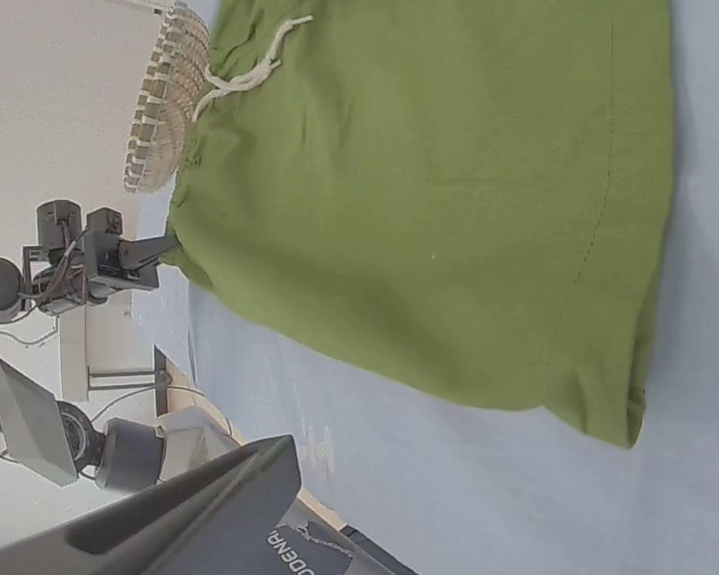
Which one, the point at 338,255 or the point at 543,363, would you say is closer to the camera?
the point at 543,363

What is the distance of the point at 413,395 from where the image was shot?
21.5 cm

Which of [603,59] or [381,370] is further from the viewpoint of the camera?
[381,370]

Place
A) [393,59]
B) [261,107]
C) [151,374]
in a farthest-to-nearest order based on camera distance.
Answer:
[151,374], [261,107], [393,59]

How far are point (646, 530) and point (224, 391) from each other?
41.0 cm

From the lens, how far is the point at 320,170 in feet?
0.905

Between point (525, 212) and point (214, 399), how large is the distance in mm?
437

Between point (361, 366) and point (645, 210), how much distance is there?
0.410 ft

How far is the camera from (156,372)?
3554 mm

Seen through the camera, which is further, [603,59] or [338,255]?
[338,255]

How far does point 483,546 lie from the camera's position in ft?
0.587

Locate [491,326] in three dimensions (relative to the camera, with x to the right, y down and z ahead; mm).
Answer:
(41, 13, 145)

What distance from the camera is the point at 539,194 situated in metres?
0.142

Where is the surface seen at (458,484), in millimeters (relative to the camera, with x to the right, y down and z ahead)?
(38, 84, 190)

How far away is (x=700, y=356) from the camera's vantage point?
0.339 feet

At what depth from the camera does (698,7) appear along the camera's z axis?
94 mm

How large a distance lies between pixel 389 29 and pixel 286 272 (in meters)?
0.143

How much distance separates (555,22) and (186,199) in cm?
39.2

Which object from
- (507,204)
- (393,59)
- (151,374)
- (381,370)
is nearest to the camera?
(507,204)

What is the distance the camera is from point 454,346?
156mm

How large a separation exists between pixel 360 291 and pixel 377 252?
21mm

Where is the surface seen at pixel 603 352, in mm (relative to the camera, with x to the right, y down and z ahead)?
(61, 18, 107)

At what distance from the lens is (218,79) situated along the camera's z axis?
446 millimetres
